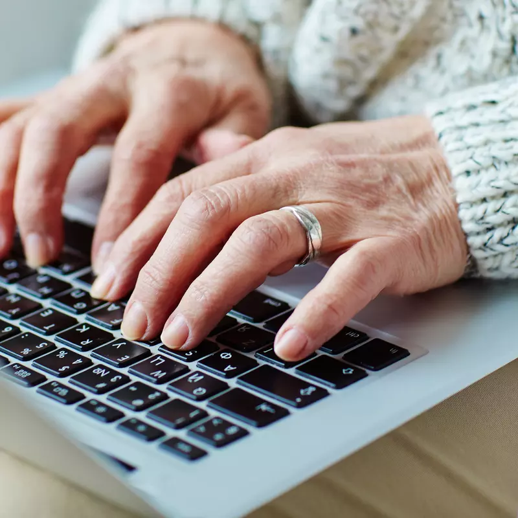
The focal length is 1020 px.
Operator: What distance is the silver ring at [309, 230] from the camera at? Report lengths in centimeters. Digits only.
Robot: 38.4
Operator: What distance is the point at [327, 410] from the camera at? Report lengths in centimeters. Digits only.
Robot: 32.5
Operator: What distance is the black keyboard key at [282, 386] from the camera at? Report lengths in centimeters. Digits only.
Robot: 33.6
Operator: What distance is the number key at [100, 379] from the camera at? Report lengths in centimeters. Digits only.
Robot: 34.2
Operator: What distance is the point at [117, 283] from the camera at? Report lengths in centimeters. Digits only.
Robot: 40.3
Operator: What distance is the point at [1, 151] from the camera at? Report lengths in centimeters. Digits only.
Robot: 47.8
